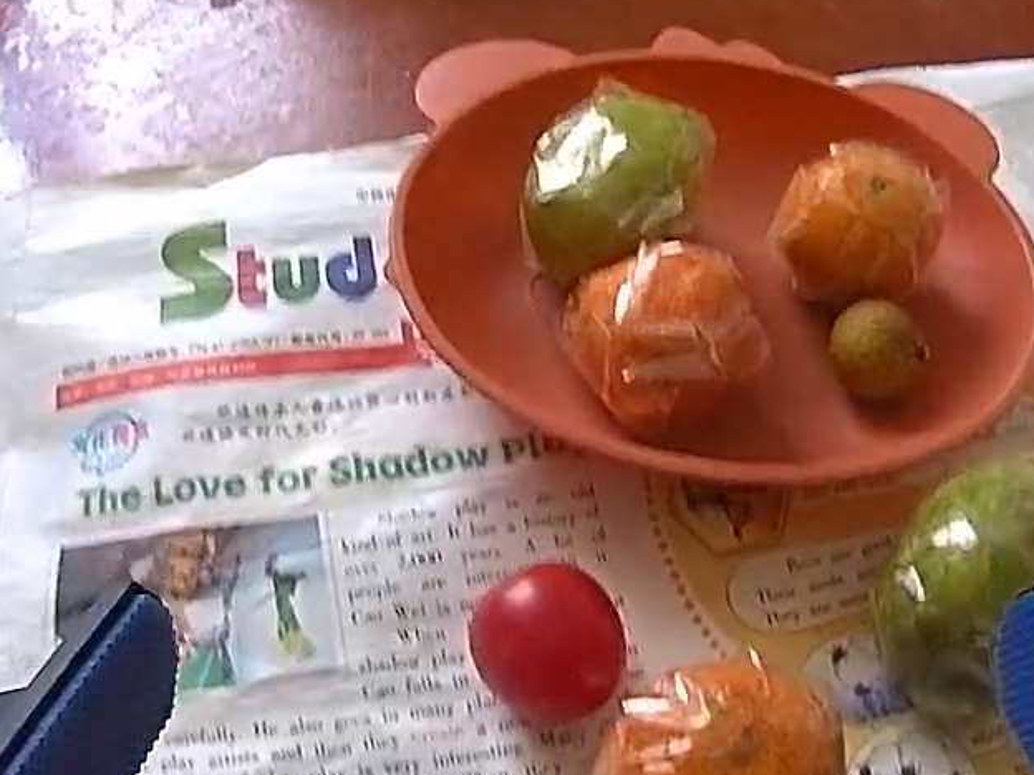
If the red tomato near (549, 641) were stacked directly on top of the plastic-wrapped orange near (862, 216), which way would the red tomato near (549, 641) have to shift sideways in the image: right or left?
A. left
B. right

B

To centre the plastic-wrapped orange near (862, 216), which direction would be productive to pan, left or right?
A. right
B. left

A

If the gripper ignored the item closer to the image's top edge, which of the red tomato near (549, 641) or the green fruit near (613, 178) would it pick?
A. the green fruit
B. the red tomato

B

